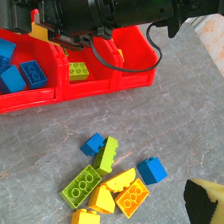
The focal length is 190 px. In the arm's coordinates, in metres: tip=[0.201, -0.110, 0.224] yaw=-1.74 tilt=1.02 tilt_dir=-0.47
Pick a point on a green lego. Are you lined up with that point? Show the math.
Green lego: pixel (78, 71)
Where the gripper would land, going straight down: (23, 211)
Gap right in the picture ≈ 0.067 m
Gap up in the picture ≈ 0.258 m
Picture right, in the arm's axes = (cos(yaw), sin(yaw)) = (cos(-1.74), sin(-1.74)) = (-0.168, -0.986)
Picture up, in the arm's axes = (-sin(yaw), cos(yaw)) = (0.986, -0.168)
Move = gap right × picture right + gap up × picture up = 0.067 × (-0.168, -0.986) + 0.258 × (0.986, -0.168) = (0.243, -0.109) m
New position = tip + move = (0.201, -0.110) + (0.243, -0.109) = (0.444, -0.219) m
Length of the move = √(0.243² + (-0.109)²) = 0.266 m
Lined up (within 0.02 m)? 0.266 ≥ 0.02, so no
